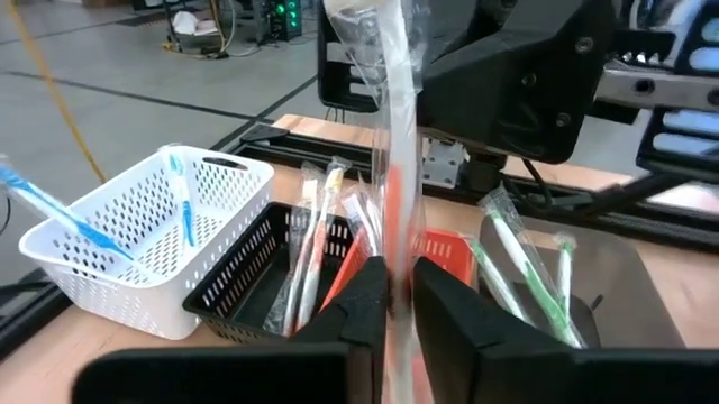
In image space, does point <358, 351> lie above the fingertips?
No.
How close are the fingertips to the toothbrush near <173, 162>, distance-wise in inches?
About 15.1 inches.
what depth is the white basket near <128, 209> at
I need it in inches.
About 15.2 inches.
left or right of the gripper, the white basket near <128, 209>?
Left.
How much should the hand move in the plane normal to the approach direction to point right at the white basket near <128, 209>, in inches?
Left: 10.3 inches, then down: 3.1 inches.
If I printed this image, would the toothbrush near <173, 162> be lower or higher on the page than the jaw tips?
Higher.
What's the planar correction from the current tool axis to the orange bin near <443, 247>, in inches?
Right: 2.8 inches, then down: 4.4 inches.
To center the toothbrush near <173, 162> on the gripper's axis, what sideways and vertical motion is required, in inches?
Left: 8.9 inches, then down: 1.5 inches.
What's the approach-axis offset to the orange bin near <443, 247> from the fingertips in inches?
About 9.4 inches.
